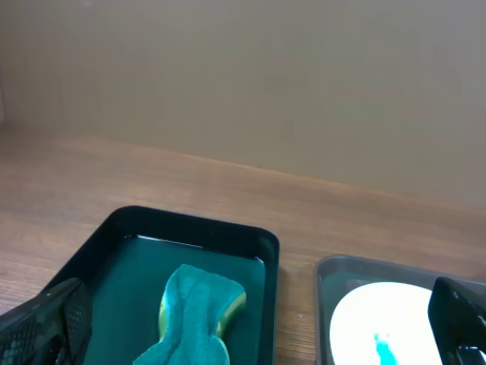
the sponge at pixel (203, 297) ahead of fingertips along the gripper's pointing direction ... 6 in
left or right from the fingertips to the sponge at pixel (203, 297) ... left
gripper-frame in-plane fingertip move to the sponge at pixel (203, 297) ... left 2 in, down 6 in
